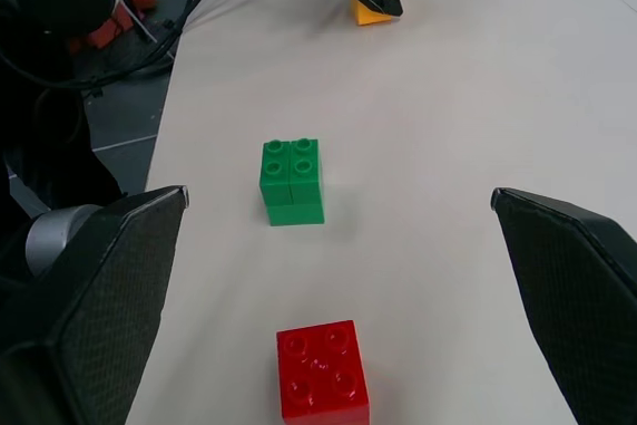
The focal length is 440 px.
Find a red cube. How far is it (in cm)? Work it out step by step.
Pixel: (323, 385)
Endpoints: (279, 381), (363, 373)
Apparent size = sqrt((363 - 279)^2 + (381 - 373)^2) = 84 px
Real size: about 3.0 cm
Depth = focal length * real size / apparent size = 440 * 3.0 / 84 = 15.7 cm
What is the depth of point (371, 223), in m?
0.242
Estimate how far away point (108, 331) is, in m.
0.063
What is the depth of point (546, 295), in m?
0.080
